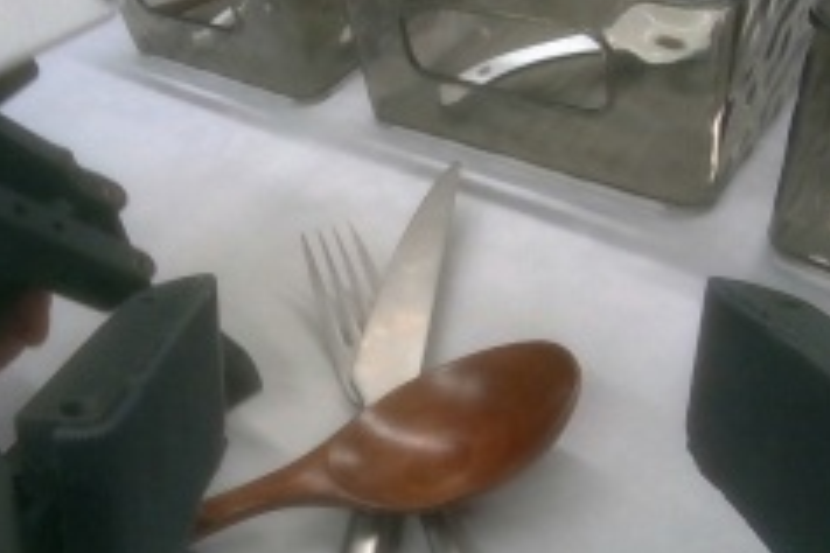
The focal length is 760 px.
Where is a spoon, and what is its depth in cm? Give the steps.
Location: (467, 421)
Edges: (369, 406), (411, 510)
Apparent size = √((411 - 369)² + (510 - 406)²) = 112 px
Real size ≈ 2.8 cm
Distance = focal length × real size / apparent size = 760 × 2.8 / 112 = 19.0 cm
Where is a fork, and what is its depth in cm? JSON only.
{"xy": [344, 274], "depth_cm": 26.8}
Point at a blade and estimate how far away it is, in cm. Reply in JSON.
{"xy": [397, 334], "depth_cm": 22.9}
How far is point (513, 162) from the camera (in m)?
0.29
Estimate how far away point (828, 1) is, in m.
0.18
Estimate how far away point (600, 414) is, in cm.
20.8
